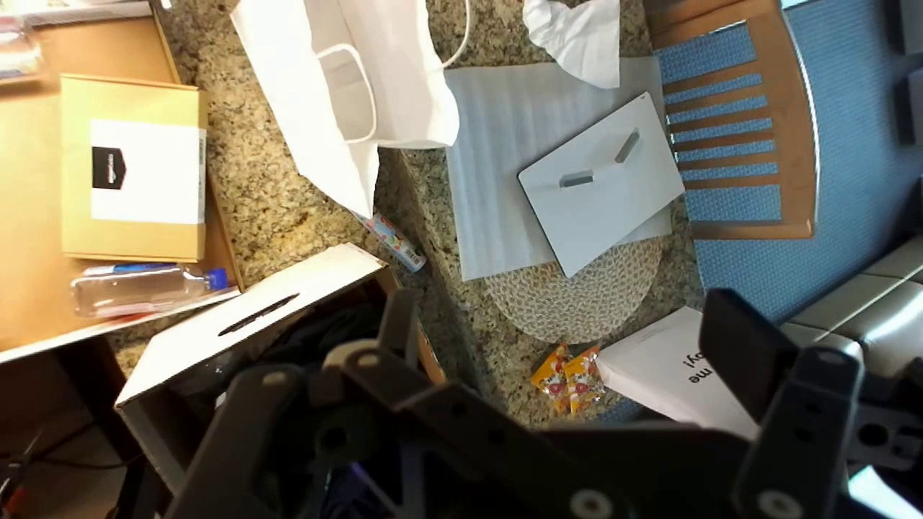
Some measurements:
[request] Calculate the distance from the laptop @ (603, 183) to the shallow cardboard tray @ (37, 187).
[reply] about 817 millimetres
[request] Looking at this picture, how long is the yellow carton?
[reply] about 236 millimetres
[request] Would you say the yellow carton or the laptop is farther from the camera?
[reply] the laptop
